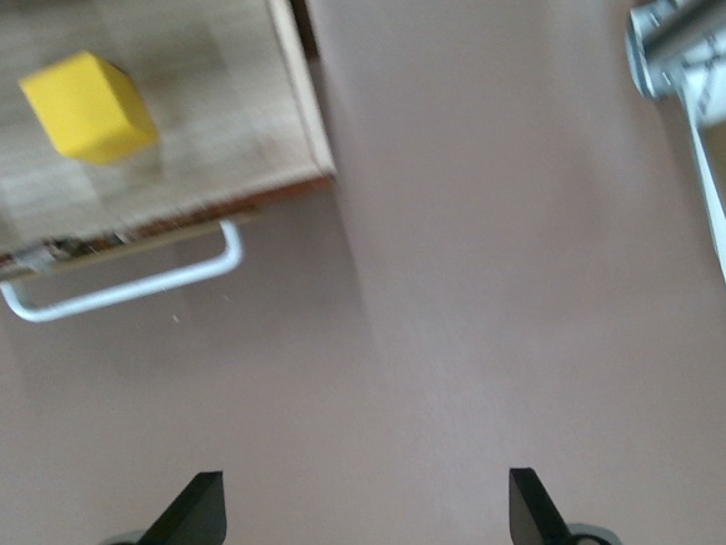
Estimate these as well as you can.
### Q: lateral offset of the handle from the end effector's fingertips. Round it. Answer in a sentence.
The horizontal offset in the image from the tool tip to the handle is 12 cm to the left.

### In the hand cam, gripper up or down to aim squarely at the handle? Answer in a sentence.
In the camera picture, the vertical way to aim at the handle is up.

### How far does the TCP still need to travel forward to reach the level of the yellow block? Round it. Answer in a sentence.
The forward distance from the fingertips along the gripper's pointing direction to the yellow block is 16 cm.

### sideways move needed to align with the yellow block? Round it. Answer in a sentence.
Taken left-right from the claw, the yellow block is located 18 cm to the left.

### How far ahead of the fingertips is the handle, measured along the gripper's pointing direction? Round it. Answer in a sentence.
In the pointing direction, the distance still to close between the jaws and the handle is 19 cm.

